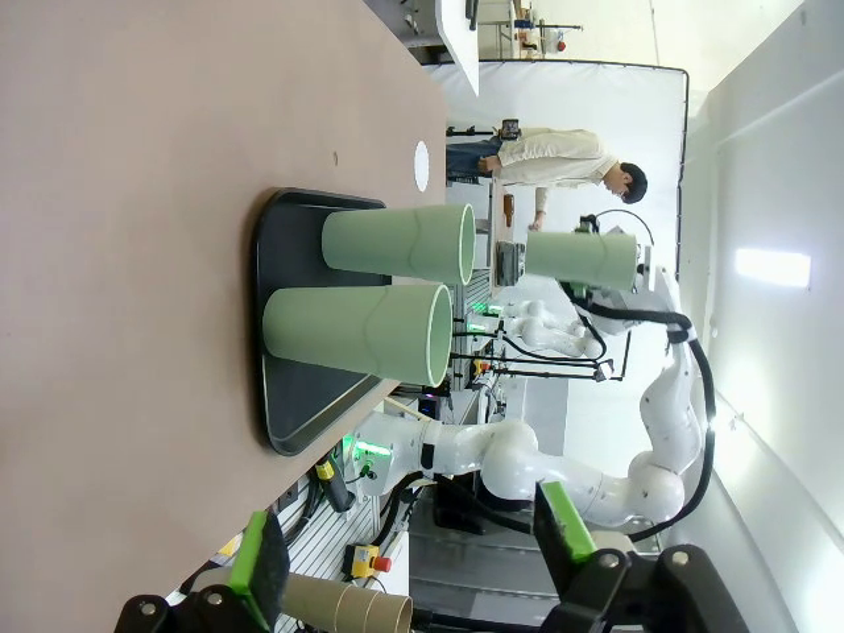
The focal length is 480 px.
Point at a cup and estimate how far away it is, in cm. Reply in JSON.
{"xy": [426, 243], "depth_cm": 44.6}
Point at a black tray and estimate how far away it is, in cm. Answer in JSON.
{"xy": [303, 396], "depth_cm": 50.1}
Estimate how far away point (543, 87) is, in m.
3.051
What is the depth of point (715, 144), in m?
3.681
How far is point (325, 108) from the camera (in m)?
0.491
